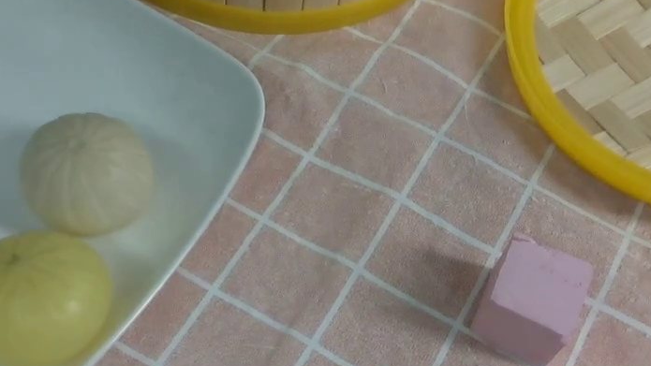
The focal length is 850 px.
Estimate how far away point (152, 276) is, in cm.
33.6
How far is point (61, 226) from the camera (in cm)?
33.2
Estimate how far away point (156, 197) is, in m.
0.362
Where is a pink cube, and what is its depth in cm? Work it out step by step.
Position in the image: (536, 288)
Opposite edges: (511, 357), (554, 250)
Span in the image = √((554 − 511)² + (357 − 250)²) = 115 px
Real span ≈ 4.7 cm
Depth = focal length × real span ÷ span in the image = 850 × 4.7 ÷ 115 = 34.7 cm
